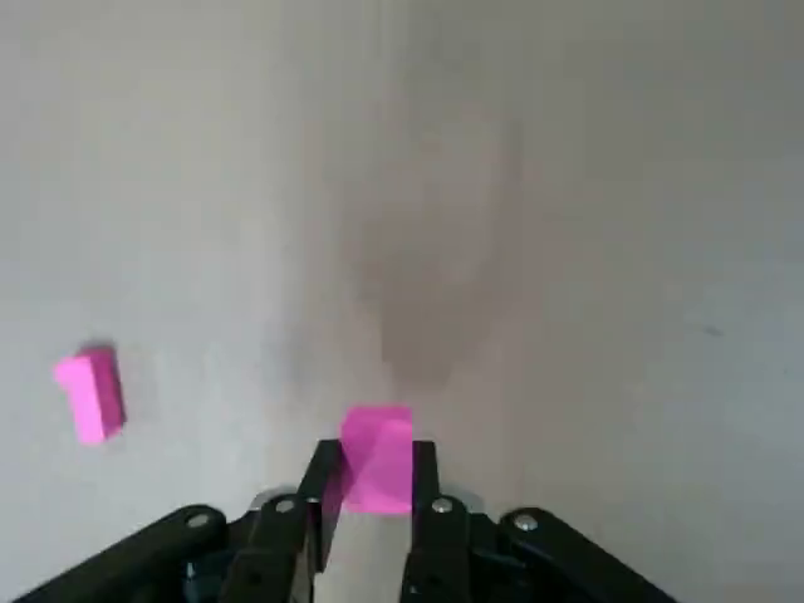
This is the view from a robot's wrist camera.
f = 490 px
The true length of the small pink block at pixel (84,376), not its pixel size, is 0.04 m.
